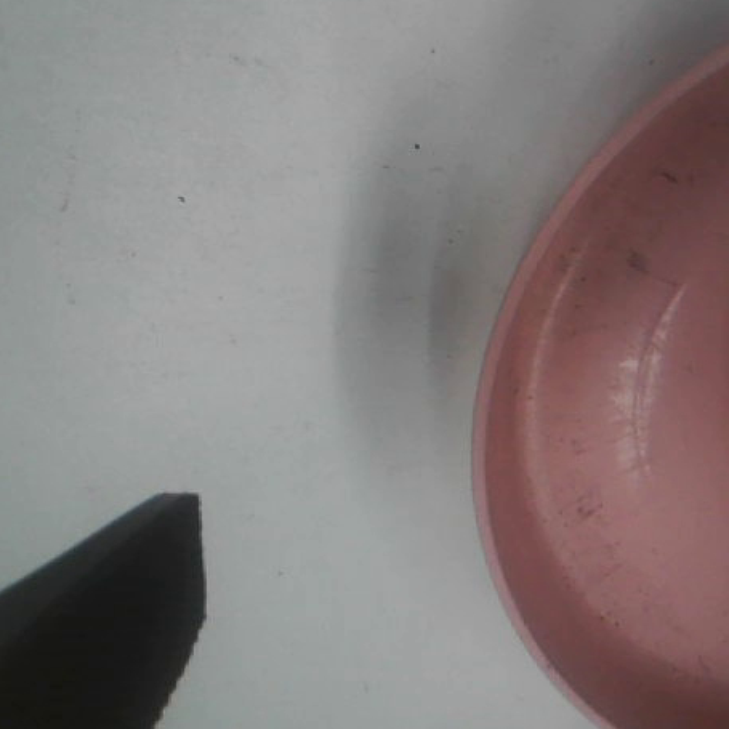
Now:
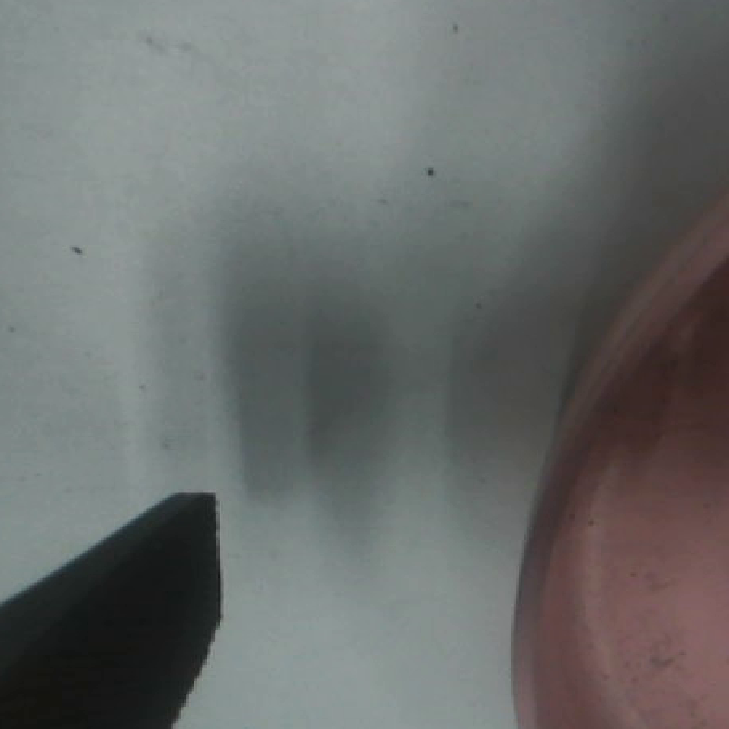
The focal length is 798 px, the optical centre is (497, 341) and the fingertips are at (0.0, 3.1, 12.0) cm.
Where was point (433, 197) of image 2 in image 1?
[419, 164]
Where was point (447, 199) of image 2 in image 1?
[429, 166]
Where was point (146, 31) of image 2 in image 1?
[234, 52]
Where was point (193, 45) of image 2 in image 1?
[264, 61]
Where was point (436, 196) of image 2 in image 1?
[421, 163]
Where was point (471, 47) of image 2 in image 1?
[444, 63]
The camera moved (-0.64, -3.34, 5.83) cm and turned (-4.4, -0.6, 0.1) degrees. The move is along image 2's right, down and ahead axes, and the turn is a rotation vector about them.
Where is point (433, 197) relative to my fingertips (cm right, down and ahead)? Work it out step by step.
Match in image 1: (419, 164)
Lens distortion: small
Without the rotation = (419, 164) rotated by (4.4, 0.6, -0.1) degrees = (426, 99)
Parallax in y = 99 - 197 = -98 px
Pixels from centre = 99 - 341 = -242 px
Depth = (focal length · move down - pixels from centre · move ahead) / parallax = (798 · (-3.34) - (-242) · 5.83) / (-98) = (-2665.32 - (-1410.86)) / (-98) = -1254.46 / (-98) = 12.8 cm
Right of the camera = (x - centre x) · depth / focal length = (433 - 497) · 12.8 / 798 = -1.0 cm
Down from the camera = (y - centre y) · depth / focal length = (197 - 341) · 12.8 / 798 = -2.3 cm
From the fingertips = (right, down, depth) - fingertips = (-1.0, -2.3, 12.8) - (0.0, 3.1, 12.0) = (-1.0, -5.4, 0.8) cm
Between the fingers? no
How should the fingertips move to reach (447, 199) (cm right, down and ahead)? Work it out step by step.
Match in image 1: (429, 166)
Lens distortion: small
Without the rotation = (429, 166) rotated by (4.4, 0.6, -0.1) degrees = (436, 101)
Parallax in y = 101 - 199 = -98 px
Pixels from centre = 101 - 341 = -240 px
Depth = (focal length · move down - pixels from centre · move ahead) / parallax = (798 · (-3.34) - (-240) · 5.83) / (-98) = (-2665.32 - (-1399.2)) / (-98) = -1266.12 / (-98) = 12.9 cm
Right of the camera = (x - centre x) · depth / focal length = (447 - 497) · 12.9 / 798 = -0.8 cm
Down from the camera = (y - centre y) · depth / focal length = (199 - 341) · 12.9 / 798 = -2.3 cm
From the fingertips = (right, down, depth) - fingertips = (-0.8, -2.3, 12.9) - (0.0, 3.1, 12.0) = (-0.8, -5.4, 0.9) cm
Between the fingers? no
